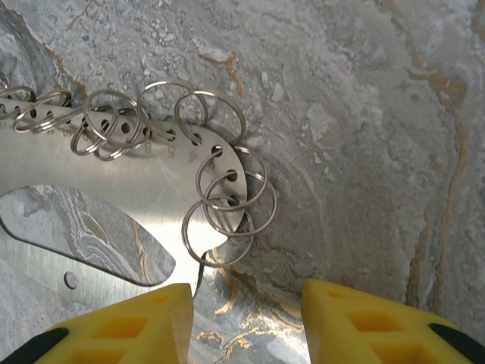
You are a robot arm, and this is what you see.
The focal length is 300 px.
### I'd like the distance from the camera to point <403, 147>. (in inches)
3.2 in.

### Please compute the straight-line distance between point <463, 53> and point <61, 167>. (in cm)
14.7 cm.

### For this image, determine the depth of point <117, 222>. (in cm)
11.9 cm.

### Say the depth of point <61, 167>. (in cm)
12.7 cm.

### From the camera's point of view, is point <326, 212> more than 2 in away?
Yes.

